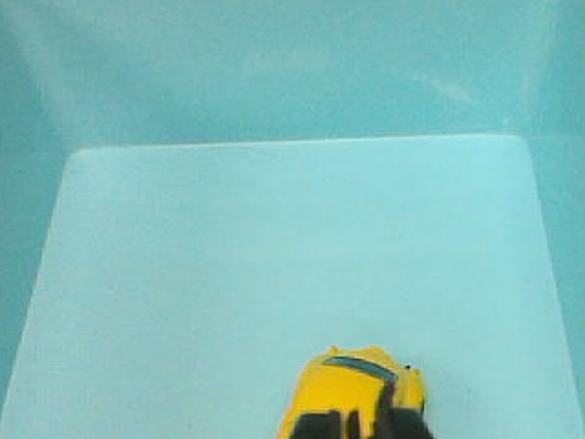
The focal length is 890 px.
[request] which is nearer, the car near 350,392 or the point at 265,350
[reply] car near 350,392
[request] Please estimate how far the point at 529,107 lies from the car near 350,392. Give it in m. Just the number.
[reply] 0.173
[request] The point at 355,48 is how far from the point at 531,189? Give it in m. Just the number.
[reply] 0.100
[request] Any idea how far the point at 211,331 is from the point at 408,399? Give it in m. Just the number.
[reply] 0.092
[request] Checking: how far is the point at 375,377 from the point at 265,350? Give it in m. Just the number.
[reply] 0.065
[request] Report the depth value at the point at 211,331. Give it in m. Just the number.
[reply] 0.362
[request] Is the point at 355,48 nearer to the point the photo was taken from than the point at 375,377? (yes/no)
[reply] No.
